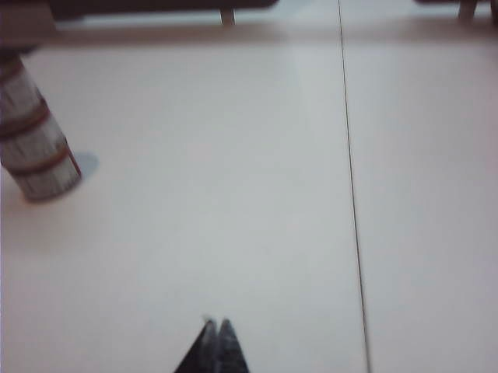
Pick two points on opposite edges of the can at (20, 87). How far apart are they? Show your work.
True size ≈ 4.3 cm
Edge pixels: (20, 60), (20, 118)
Apparent size = 118 - 60 = 58 px
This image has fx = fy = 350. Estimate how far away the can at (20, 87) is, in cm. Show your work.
Distance = focal length × true size / apparent size = 350 × 4.3 / 58 = 25.9 cm
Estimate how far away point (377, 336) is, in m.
0.201
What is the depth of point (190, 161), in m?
0.342
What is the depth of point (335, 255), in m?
0.246
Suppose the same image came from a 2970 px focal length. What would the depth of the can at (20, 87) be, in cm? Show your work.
Distance = focal length × true size / apparent size = 2970 × 4.3 / 58 = 220.2 cm
